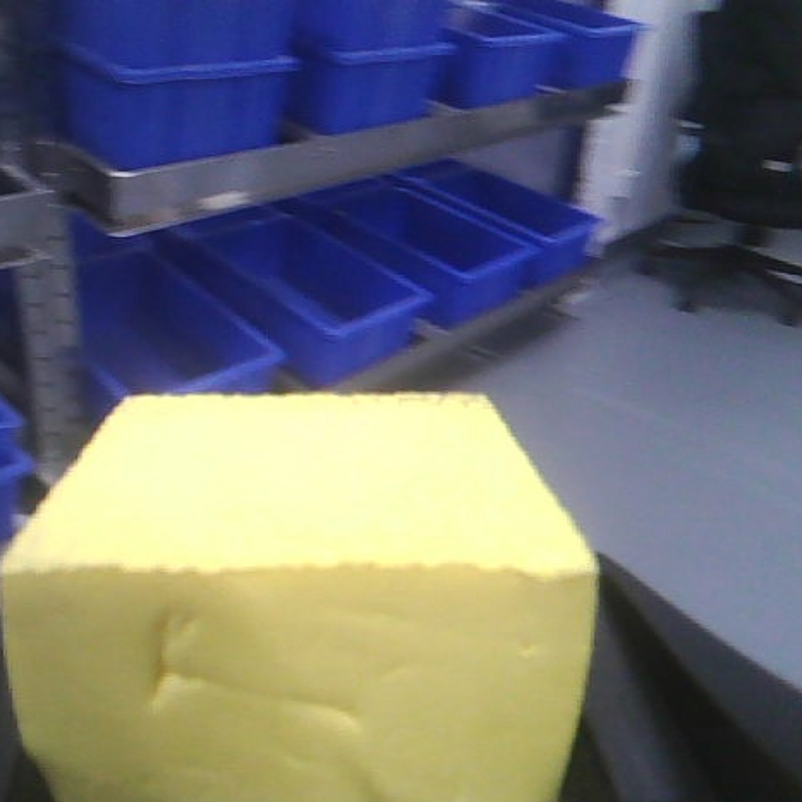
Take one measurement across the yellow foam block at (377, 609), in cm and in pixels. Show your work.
True size ≈ 5.7 cm
Edges: (0, 609), (596, 609)
Size in pixels = 596 − 0 = 596 px
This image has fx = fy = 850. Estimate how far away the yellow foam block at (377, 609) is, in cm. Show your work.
Depth = focal length × true size ÷ size in pixels = 850 × 5.7 ÷ 596 = 8.1 cm
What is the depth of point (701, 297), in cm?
313.9
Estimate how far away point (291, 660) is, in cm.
8.2
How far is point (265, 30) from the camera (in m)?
1.335
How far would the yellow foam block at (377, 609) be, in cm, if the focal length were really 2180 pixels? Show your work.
Depth = focal length × true size ÷ size in pixels = 2180 × 5.7 ÷ 596 = 20.8 cm
